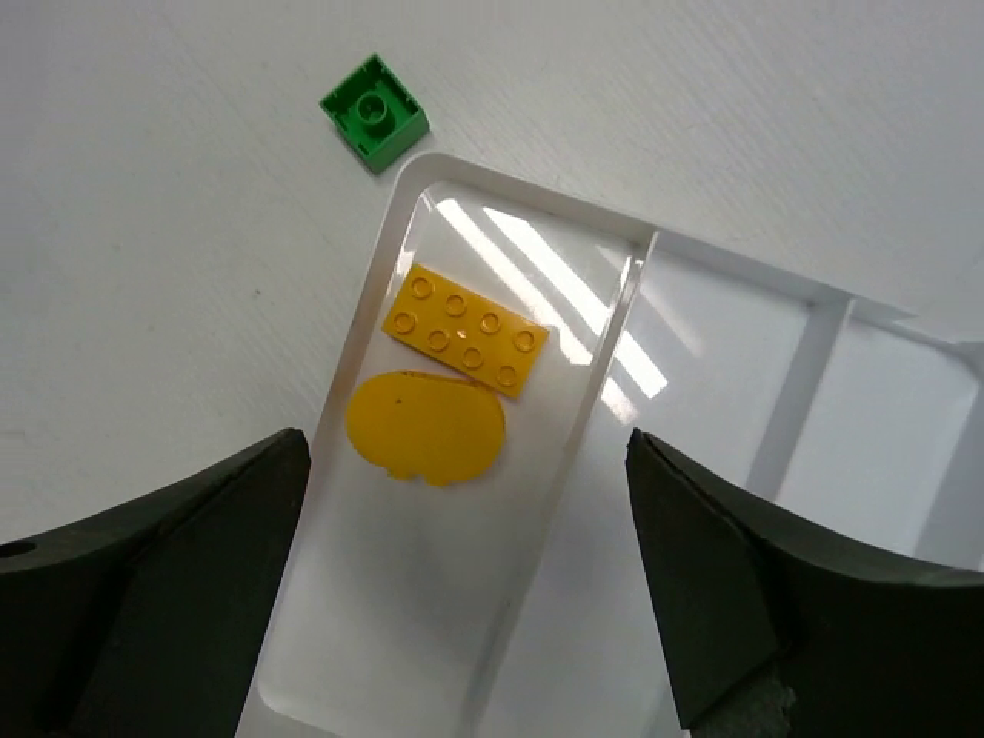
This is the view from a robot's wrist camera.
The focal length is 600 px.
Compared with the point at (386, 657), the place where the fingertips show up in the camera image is higher.
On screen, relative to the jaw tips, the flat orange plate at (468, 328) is higher.
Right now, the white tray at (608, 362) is 13.2cm from the gripper tips.
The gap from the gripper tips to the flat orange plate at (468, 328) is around 10.6cm.
